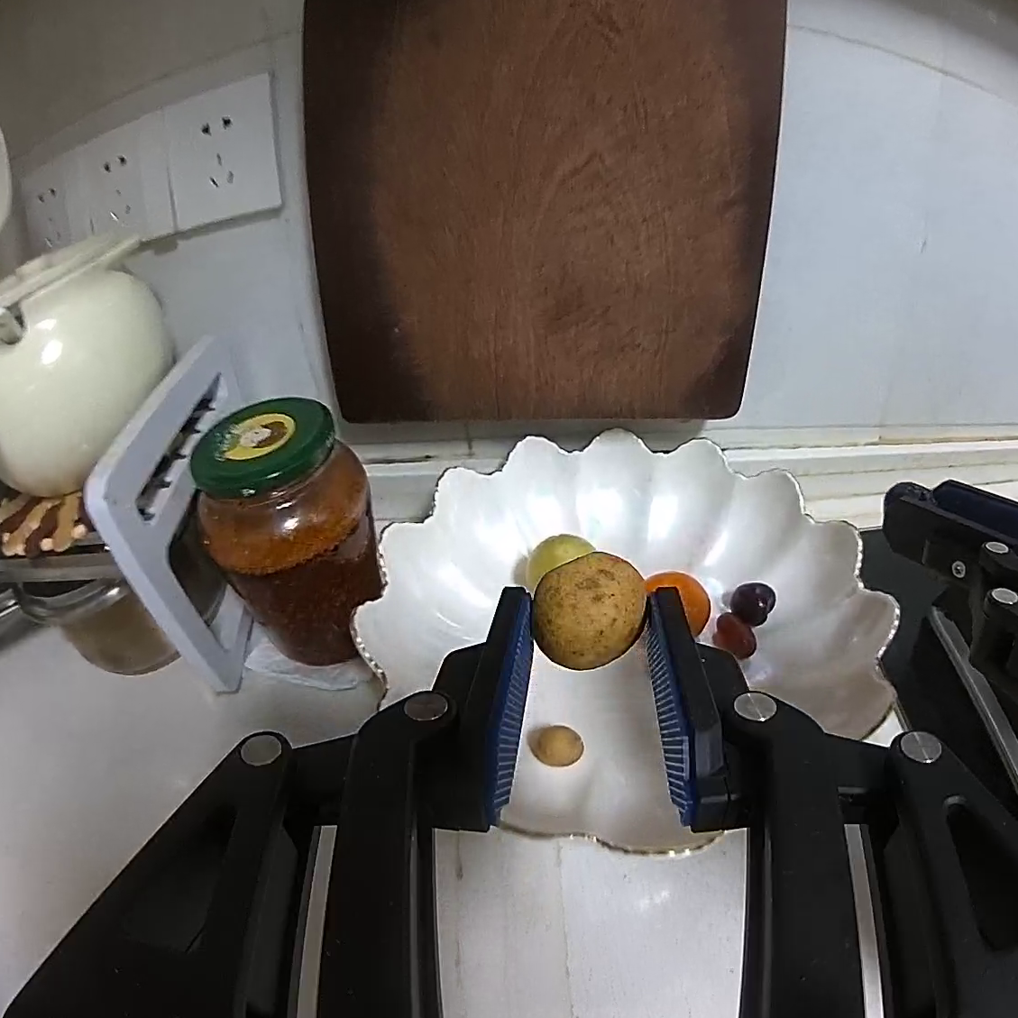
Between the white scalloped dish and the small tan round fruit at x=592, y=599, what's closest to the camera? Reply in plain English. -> The small tan round fruit is closer to the camera.
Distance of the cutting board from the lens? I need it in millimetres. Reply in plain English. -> The cutting board sits about 230mm away.
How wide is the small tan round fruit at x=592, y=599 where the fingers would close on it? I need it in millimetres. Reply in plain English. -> roughly 23mm
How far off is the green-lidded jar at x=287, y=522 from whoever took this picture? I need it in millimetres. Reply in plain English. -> About 240mm.
